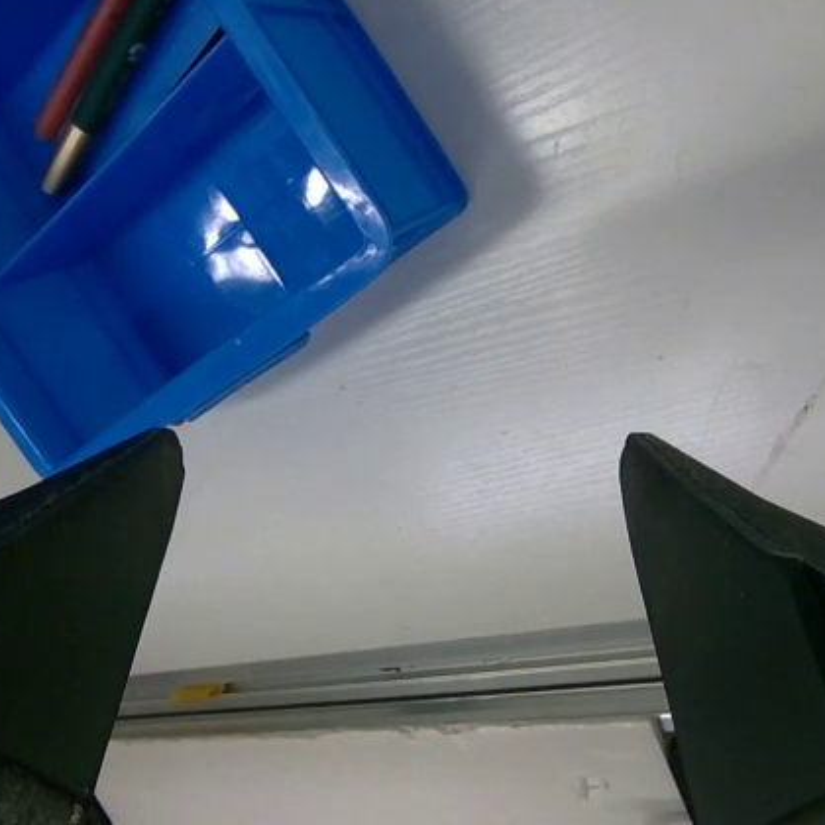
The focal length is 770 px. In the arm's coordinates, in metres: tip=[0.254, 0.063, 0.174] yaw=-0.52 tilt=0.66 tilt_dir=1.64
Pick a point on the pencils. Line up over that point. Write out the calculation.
Pencils: at (91, 55)
Spot straight below the gripper: (586, 269)
Offset right in the picture ≈ -0.208 m
Offset up in the picture ≈ 0.077 m
Picture right, in the arm's axes = (cos(yaw), sin(yaw)) = (cos(-0.52), sin(-0.52)) = (0.868, -0.497)
Picture up, in the arm's axes = (-sin(yaw), cos(yaw)) = (0.497, 0.868)
Move = offset right * picture right + offset up * picture up = -0.208 * (0.868, -0.497) + 0.077 * (0.497, 0.868) = (-0.142, 0.170) m
New position = tip + move = (0.254, 0.063) + (-0.142, 0.170) = (0.112, 0.233) m
Length of the move = sqrt((-0.142)^2 + 0.170^2) = 0.222 m
Lined up to begin with (within 0.02 m)? 0.222 >= 0.02, so no
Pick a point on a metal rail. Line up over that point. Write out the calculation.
Metal rail: at (411, 678)
Spot straight below the gripper: (586, 269)
Offset right in the picture ≈ -0.074 m
Offset up in the picture ≈ -0.220 m
Picture right, in the arm's axes = (cos(yaw), sin(yaw)) = (cos(-0.52), sin(-0.52)) = (0.868, -0.497)
Picture up, in the arm's axes = (-sin(yaw), cos(yaw)) = (0.497, 0.868)
Move = offset right * picture right + offset up * picture up = -0.074 * (0.868, -0.497) + (-0.220) * (0.497, 0.868) = (-0.174, -0.154) m
New position = tip + move = (0.254, 0.063) + (-0.174, -0.154) = (0.080, -0.091) m
Length of the move = sqrt((-0.174)^2 + (-0.154)^2) = 0.232 m
Lined up to begin with (within 0.02 m)? 0.232 >= 0.02, so no
